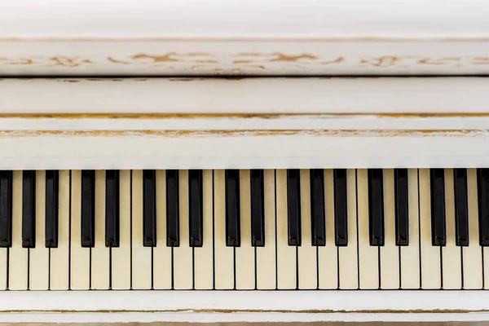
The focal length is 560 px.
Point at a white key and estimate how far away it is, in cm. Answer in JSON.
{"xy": [16, 246], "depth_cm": 65.1}
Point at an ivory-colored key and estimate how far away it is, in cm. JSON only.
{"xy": [76, 239], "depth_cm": 65.2}
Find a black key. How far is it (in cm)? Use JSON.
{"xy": [51, 209], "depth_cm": 63.8}
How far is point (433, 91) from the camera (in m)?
0.58
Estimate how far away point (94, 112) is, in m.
0.58
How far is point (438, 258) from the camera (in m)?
0.66
